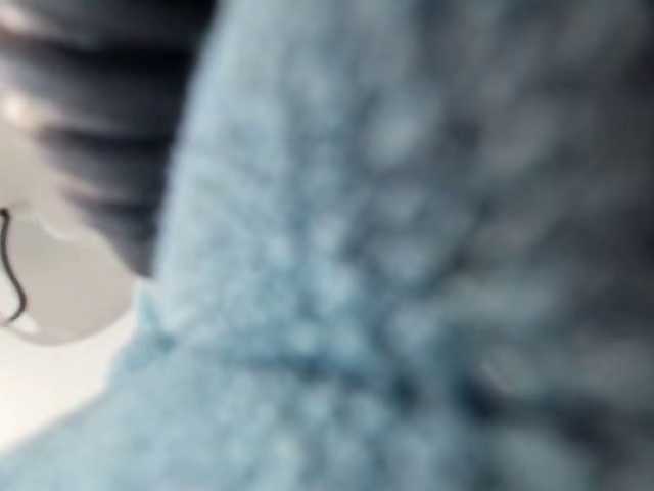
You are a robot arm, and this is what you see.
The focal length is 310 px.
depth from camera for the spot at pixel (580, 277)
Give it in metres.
0.046
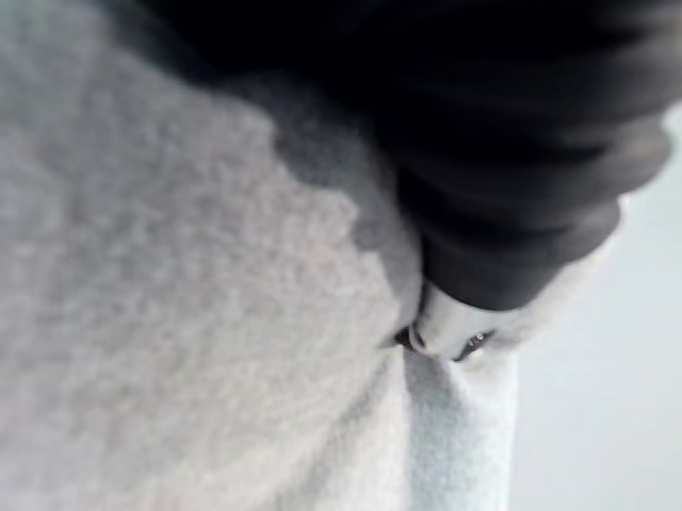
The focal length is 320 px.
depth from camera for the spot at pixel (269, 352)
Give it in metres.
0.070
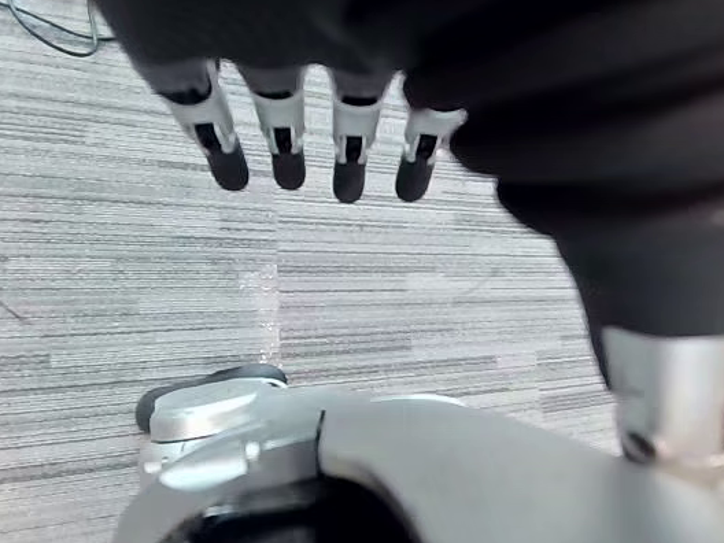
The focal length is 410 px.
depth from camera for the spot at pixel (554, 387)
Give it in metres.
0.749
